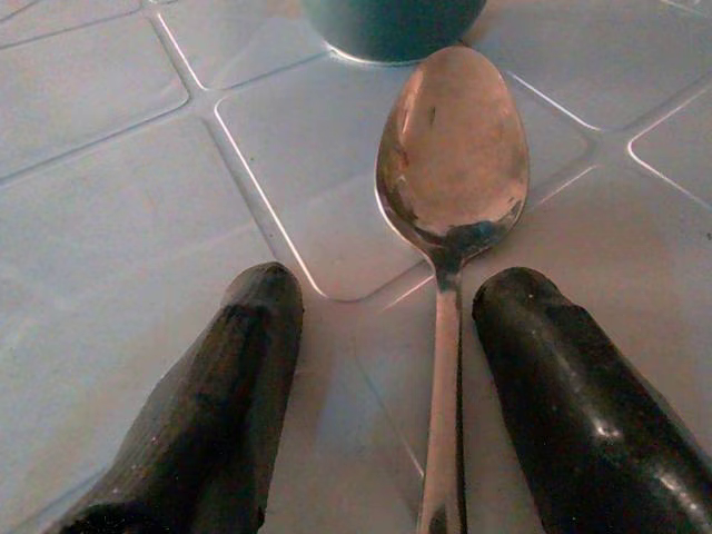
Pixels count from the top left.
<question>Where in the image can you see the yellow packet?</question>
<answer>not in view</answer>
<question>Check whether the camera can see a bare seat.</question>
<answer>no</answer>
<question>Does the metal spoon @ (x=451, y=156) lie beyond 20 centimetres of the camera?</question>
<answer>no</answer>
